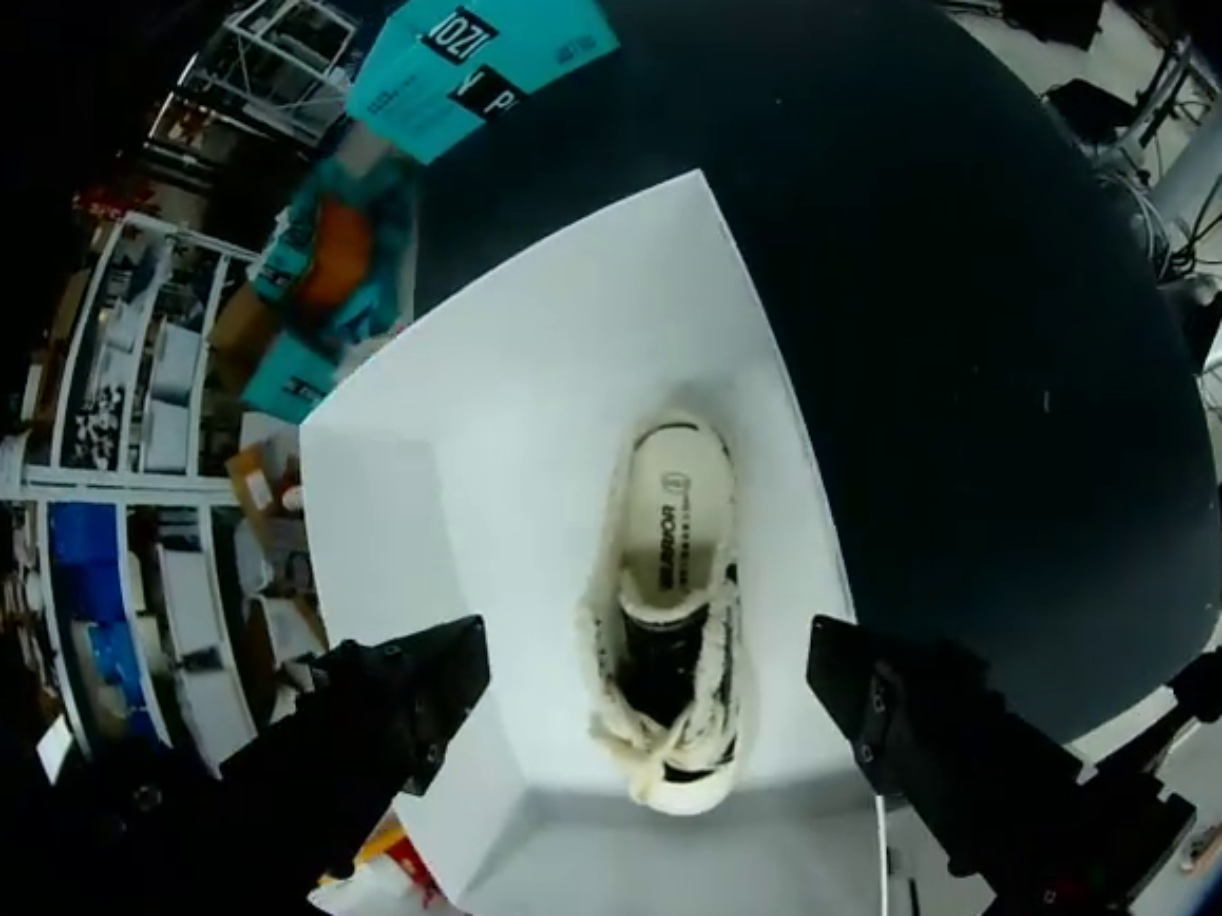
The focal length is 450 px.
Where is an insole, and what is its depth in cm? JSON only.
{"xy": [678, 511], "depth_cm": 25.9}
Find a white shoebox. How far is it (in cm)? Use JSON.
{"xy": [461, 456], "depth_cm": 35.6}
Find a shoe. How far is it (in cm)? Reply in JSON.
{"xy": [659, 617], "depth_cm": 20.6}
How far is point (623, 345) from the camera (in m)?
0.293
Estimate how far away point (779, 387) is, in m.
0.268
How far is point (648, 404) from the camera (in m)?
0.298
